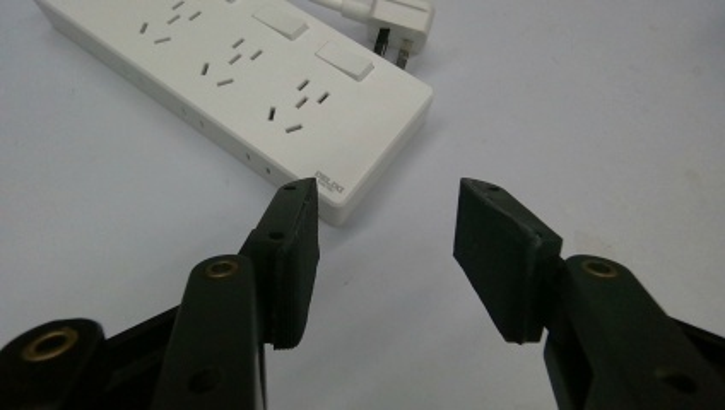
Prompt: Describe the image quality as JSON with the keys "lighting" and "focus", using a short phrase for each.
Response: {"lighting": "dim and fairly even", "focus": "slightly soft"}

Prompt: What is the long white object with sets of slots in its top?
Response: It is a power strip with several outlets.

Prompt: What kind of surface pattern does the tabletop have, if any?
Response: Plain, with no clear pattern

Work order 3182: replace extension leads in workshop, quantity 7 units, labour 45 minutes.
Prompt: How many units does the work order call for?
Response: The work order calls for 7 units.

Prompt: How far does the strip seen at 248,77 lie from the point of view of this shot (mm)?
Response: approx. 186 millimetres

